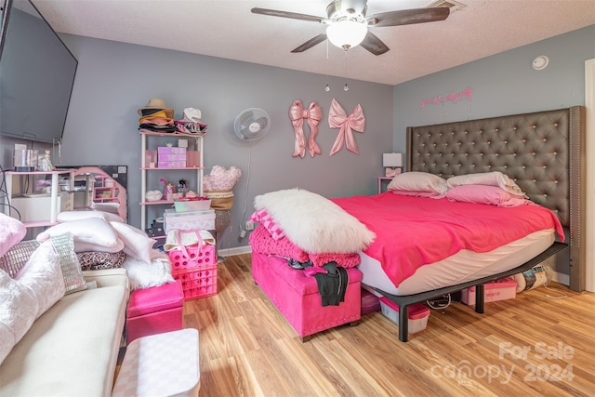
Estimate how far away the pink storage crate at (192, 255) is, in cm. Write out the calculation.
Edge pixels: (169, 260), (216, 255)
Physical size: about 37.9 cm
Size in pixels = sqrt((216 - 169)^2 + (260 - 255)^2) = 47 px
Focal length: about 280 px
Depth = focal length * physical size / size in pixels = 280 * 37.9 / 47 = 225.8 cm
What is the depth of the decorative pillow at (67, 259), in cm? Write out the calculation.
Edge pixels: (60, 234), (78, 290)
Physical size: about 30.8 cm
Size in pixels = sqrt((78 - 60)^2 + (290 - 234)^2) = 59 px
Depth = focal length * physical size / size in pixels = 280 * 30.8 / 59 = 146.2 cm
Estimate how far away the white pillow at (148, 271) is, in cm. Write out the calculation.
Edge pixels: (123, 267), (170, 267)
Physical size: about 29.9 cm
Size in pixels = 170 - 123 = 47 px
Depth = focal length * physical size / size in pixels = 280 * 29.9 / 47 = 178.1 cm
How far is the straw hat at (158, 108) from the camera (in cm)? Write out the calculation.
Edge pixels: (137, 109), (173, 110)
Physical size: about 35.2 cm
Size in pixels = sqrt((173 - 137)^2 + (110 - 109)^2) = 36 px
Depth = focal length * physical size / size in pixels = 280 * 35.2 / 36 = 273.8 cm
